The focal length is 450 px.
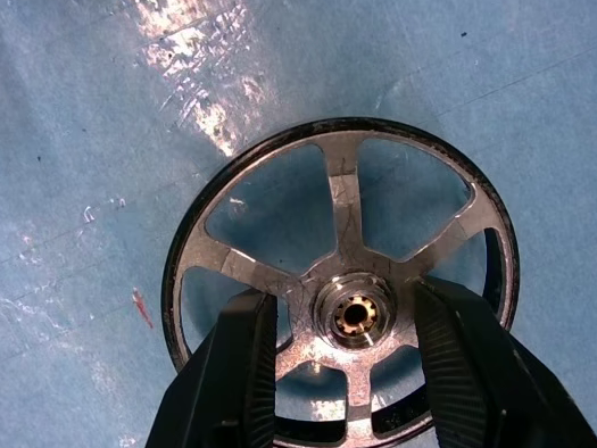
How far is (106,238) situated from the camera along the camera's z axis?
0.408ft

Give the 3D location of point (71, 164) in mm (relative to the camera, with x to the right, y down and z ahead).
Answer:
(-61, -16, 121)

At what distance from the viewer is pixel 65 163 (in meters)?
0.121

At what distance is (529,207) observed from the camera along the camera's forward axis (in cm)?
13.0

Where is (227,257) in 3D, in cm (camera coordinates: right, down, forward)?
(-1.7, 0.8, 11.0)

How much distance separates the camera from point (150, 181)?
12.2 centimetres

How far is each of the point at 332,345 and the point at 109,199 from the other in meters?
0.071

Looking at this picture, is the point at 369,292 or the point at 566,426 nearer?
the point at 566,426

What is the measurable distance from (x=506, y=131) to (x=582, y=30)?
0.034m

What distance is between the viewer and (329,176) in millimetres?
109

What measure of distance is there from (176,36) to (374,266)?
0.078 m

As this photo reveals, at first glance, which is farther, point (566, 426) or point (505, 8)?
point (505, 8)

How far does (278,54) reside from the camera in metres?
0.118

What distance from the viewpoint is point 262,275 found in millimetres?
108

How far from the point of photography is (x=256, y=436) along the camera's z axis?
7.0 cm

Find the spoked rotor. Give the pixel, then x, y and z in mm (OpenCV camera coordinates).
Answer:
(343,287), at (11, 15, 103)

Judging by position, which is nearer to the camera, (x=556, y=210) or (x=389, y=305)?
(x=389, y=305)

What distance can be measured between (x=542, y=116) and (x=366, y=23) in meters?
0.056
